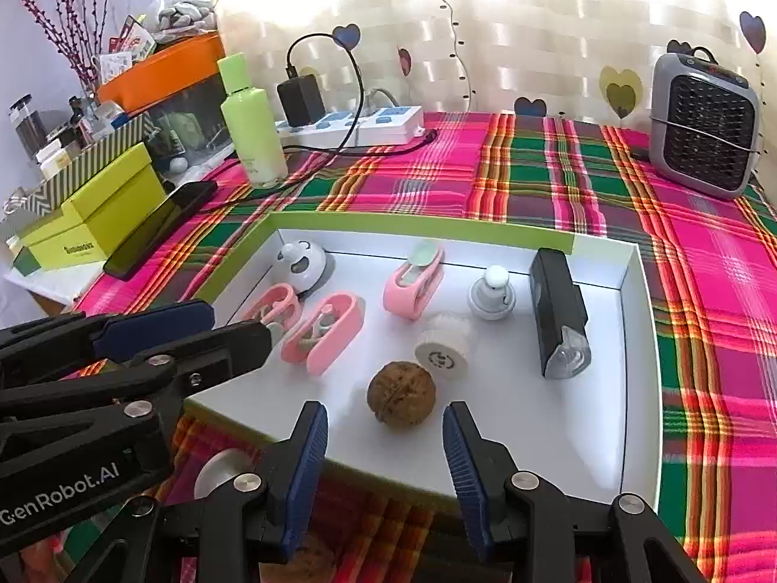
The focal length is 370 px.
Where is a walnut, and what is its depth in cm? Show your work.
Pixel: (400, 393)
Endpoints: (378, 419), (426, 370)
Size in the image = √((426 − 378)² + (419 − 370)²) = 69 px
True size ≈ 2.9 cm
Depth = focal length × true size / size in the image = 370 × 2.9 / 69 = 15.6 cm
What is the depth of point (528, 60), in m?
0.359
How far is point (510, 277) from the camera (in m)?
0.205
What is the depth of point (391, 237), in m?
0.223
